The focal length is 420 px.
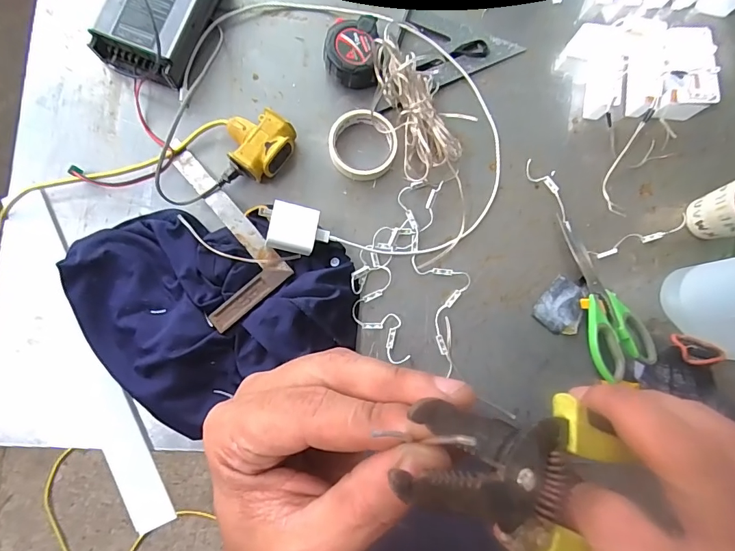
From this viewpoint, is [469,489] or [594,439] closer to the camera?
[469,489]

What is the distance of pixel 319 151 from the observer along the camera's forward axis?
1.922 feet

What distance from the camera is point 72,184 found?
556mm

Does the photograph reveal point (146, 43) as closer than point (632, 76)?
Yes

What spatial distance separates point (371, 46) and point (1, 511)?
1.604m

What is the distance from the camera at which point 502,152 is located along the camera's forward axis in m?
0.598

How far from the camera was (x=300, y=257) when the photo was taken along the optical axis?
53.2 centimetres

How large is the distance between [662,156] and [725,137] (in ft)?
0.311

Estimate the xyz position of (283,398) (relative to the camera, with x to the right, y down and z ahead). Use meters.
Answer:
(-0.029, 0.043, 0.148)

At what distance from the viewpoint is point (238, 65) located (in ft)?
1.942

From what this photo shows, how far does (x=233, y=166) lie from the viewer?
0.542m

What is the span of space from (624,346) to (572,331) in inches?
2.46

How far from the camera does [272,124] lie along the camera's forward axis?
1.744 feet

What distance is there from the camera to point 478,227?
22.74 inches

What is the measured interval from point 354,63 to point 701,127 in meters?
0.504

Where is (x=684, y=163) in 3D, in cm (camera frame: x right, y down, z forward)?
(45.9, -16.3, 61.4)

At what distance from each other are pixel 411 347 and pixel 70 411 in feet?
1.491

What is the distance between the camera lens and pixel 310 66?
0.598 m

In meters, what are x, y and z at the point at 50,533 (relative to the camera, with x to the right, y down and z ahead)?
(-0.923, 0.752, 1.237)

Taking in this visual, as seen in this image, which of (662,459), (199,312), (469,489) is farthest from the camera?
(199,312)

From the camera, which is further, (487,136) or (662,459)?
(487,136)

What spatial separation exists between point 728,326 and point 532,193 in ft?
0.903

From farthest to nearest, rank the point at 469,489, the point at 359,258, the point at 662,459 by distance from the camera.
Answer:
the point at 359,258, the point at 662,459, the point at 469,489
